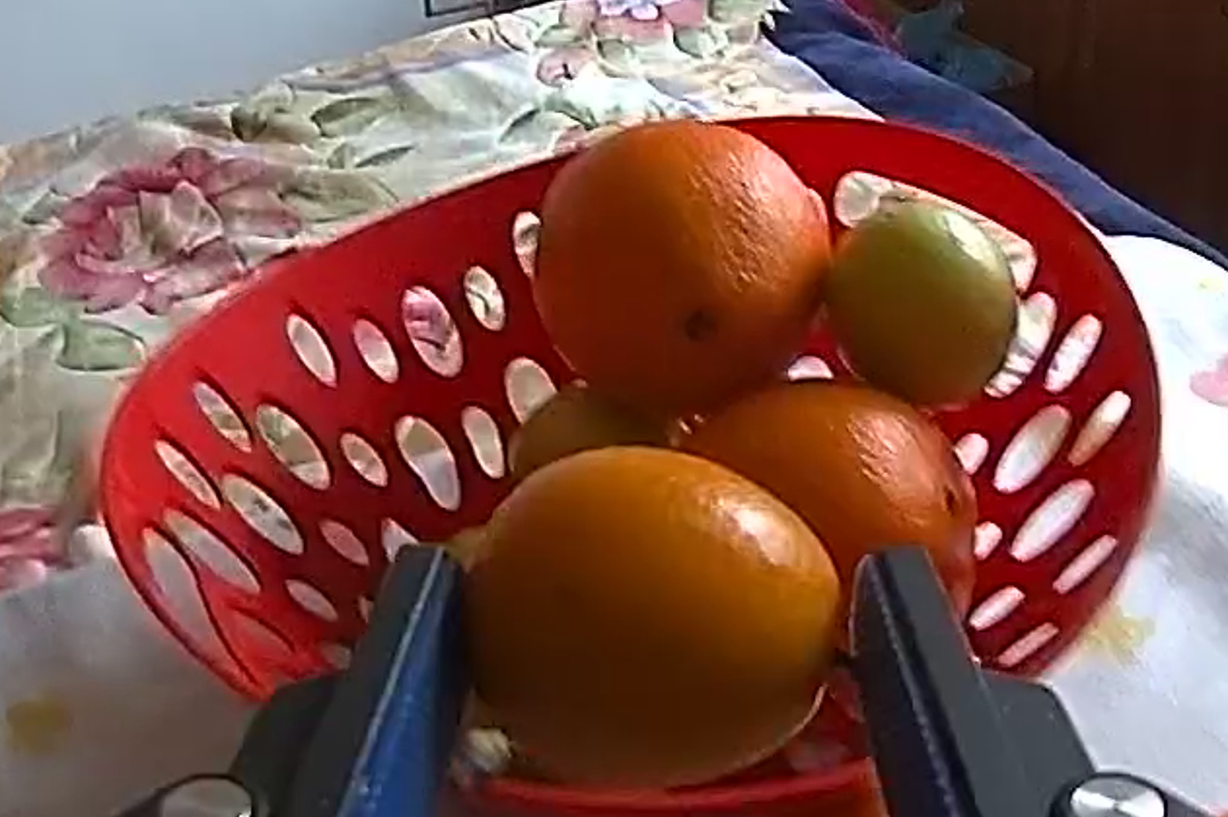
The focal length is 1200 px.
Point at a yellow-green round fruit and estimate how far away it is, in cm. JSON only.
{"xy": [923, 294], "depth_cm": 28.1}
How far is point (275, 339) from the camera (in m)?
0.306
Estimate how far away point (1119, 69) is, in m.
1.630
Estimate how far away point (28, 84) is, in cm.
181.8
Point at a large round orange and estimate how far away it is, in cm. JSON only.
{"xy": [649, 617], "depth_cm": 10.5}
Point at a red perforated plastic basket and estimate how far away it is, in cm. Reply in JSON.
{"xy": [288, 423], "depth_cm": 30.8}
